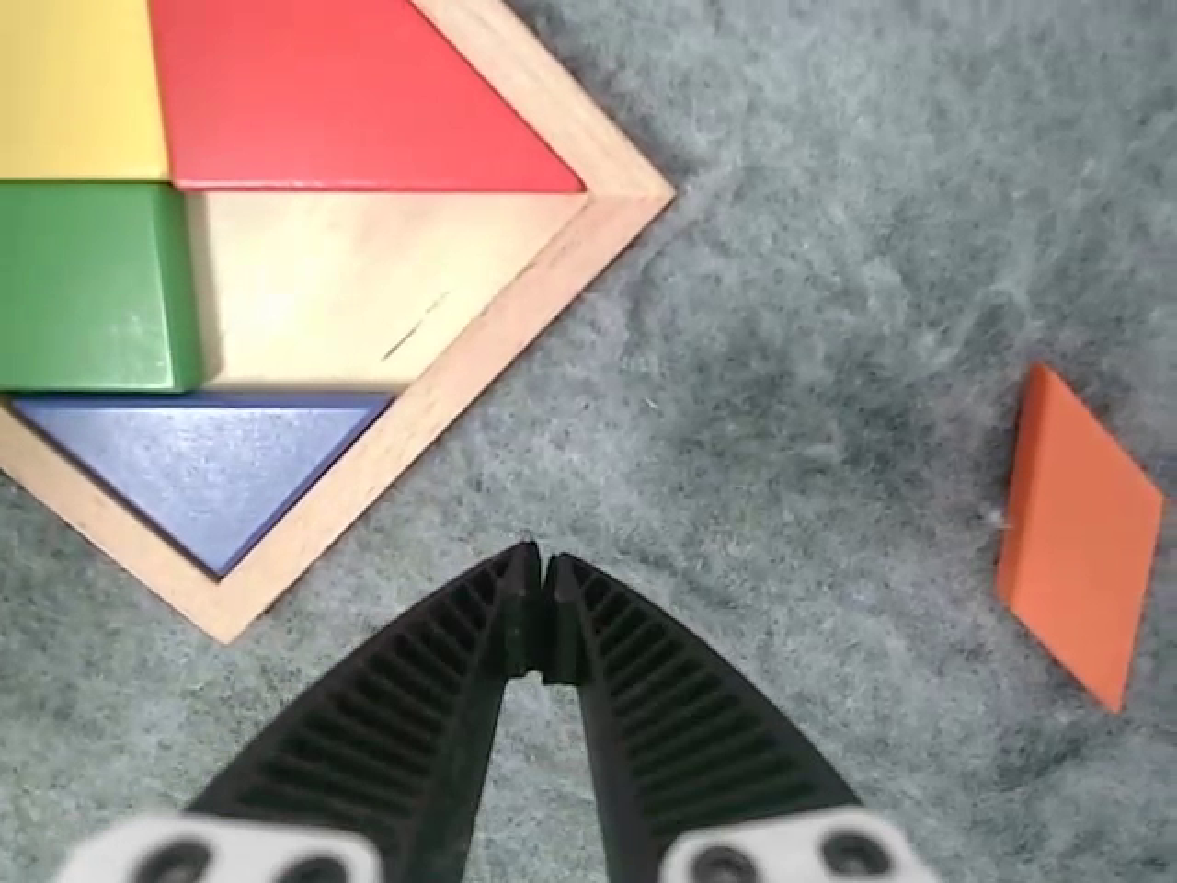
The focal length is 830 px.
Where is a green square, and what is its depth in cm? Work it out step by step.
Pixel: (96, 258)
Edges: (101, 183), (101, 390)
Size in the image = 390 − 183 = 207 px
True size ≈ 3.5 cm
Depth = focal length × true size ÷ size in the image = 830 × 3.5 ÷ 207 = 14.0 cm
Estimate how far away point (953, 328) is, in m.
0.15
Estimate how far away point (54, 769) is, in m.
0.18
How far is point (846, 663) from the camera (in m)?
0.17
